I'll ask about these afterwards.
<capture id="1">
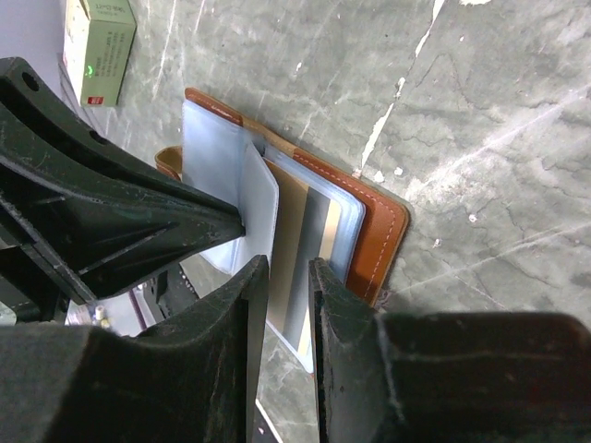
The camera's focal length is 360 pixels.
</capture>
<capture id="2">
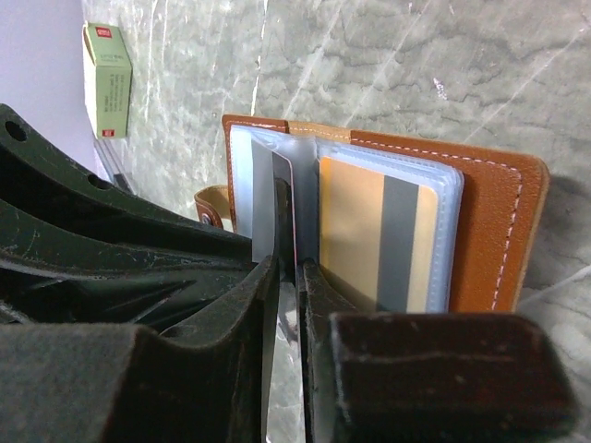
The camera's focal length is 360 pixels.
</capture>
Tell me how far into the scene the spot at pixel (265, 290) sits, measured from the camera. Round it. 0.11 m.
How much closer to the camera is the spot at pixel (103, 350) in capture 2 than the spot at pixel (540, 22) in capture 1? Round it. 0.05 m.
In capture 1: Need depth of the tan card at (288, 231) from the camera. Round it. 0.17 m.
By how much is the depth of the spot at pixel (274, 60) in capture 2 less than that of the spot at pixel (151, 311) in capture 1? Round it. 0.25 m.
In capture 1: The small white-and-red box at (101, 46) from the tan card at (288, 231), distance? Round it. 0.23 m.
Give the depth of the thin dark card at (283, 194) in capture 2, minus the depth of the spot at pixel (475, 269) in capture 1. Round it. 0.05 m.
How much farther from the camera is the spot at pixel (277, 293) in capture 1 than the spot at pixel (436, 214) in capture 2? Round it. 0.09 m.
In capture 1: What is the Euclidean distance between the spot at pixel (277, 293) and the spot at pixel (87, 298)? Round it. 0.09 m.
